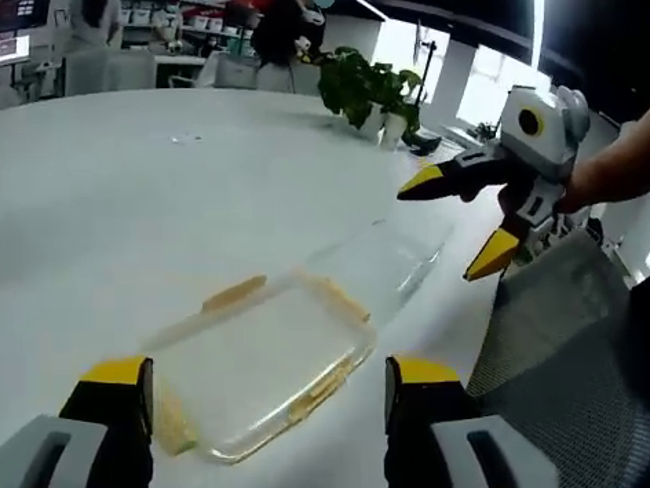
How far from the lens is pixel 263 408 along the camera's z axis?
173 millimetres

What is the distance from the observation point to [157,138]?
46.8cm

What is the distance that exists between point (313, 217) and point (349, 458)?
302mm

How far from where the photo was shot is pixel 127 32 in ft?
9.674

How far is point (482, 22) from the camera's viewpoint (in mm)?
3456

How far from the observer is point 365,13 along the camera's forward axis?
4.943 metres

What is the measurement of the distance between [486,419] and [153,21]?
4.883 m

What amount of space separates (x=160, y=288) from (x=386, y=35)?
22.226 ft

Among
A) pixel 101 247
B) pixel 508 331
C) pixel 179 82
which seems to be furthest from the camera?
pixel 179 82

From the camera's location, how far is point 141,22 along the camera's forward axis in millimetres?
3068

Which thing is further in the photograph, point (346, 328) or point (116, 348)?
point (346, 328)

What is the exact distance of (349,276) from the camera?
1.044ft

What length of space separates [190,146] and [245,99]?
0.591 m

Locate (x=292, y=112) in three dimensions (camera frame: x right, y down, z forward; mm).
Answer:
(-105, -463, 953)

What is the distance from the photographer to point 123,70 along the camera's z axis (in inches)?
36.67

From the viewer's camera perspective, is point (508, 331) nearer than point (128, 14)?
Yes

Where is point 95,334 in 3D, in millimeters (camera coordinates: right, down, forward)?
(-166, 72, 160)

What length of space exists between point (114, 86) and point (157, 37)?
10.385 feet

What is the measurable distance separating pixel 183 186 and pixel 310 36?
1510 mm

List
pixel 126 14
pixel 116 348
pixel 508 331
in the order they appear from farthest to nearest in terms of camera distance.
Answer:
pixel 126 14
pixel 508 331
pixel 116 348

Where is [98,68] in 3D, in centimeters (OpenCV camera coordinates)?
(-98.7, -78.4, 82.5)

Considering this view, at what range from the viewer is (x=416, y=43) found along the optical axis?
1.802 metres

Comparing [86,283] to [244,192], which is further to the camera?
[244,192]
